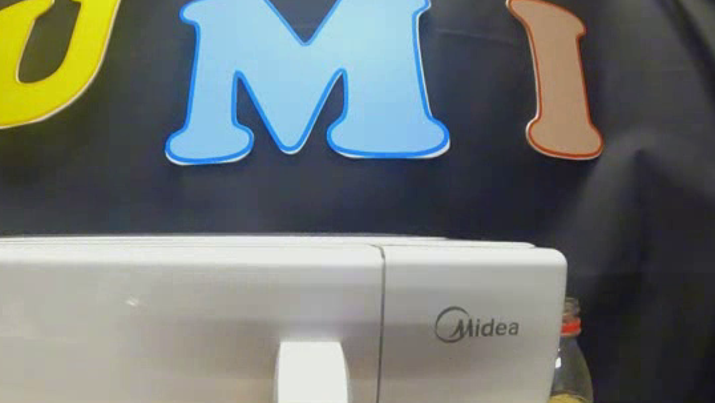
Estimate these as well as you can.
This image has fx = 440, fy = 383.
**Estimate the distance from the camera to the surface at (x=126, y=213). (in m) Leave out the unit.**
0.478

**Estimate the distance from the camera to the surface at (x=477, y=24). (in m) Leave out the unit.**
0.557

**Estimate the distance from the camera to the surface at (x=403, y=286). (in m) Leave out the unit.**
0.132

